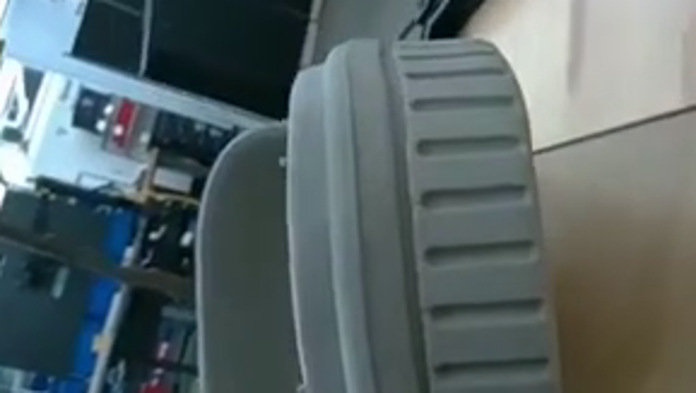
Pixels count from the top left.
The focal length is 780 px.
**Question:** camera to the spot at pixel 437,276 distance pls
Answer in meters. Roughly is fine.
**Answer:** The spot at pixel 437,276 sits about 0.08 m away.

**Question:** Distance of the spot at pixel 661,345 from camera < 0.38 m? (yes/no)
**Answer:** yes

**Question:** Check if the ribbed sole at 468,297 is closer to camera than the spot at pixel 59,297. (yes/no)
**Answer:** yes

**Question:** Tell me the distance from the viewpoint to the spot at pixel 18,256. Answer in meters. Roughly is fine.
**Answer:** Approximately 2.92 m.

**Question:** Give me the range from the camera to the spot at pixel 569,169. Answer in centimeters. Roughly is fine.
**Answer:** About 25 cm.

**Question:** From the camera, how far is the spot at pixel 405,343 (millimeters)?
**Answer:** Depth: 74 mm.

